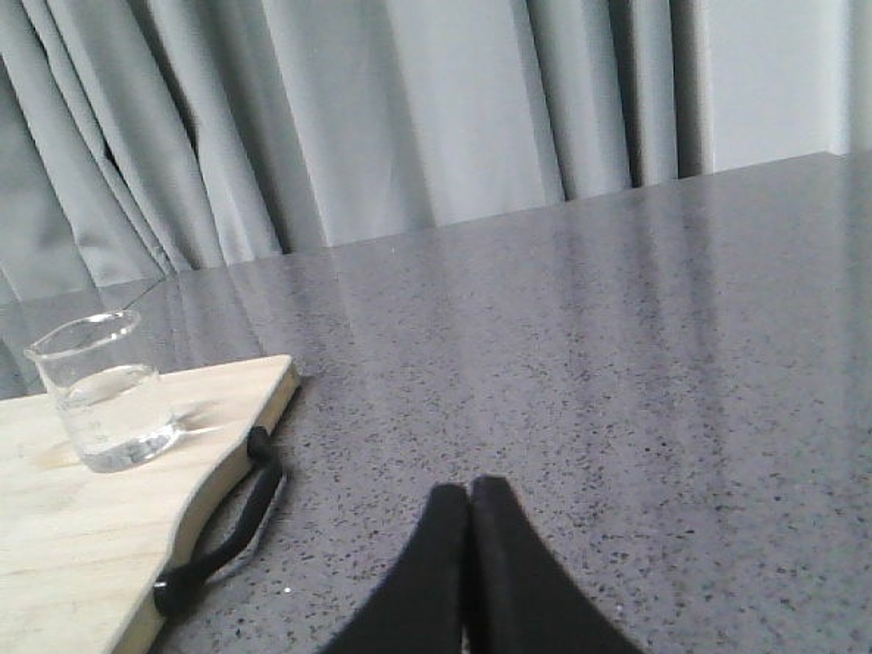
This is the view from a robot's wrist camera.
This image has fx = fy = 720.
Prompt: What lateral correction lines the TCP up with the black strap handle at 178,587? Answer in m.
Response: 0.101 to the left

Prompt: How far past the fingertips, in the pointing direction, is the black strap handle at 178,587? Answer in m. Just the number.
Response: 0.105

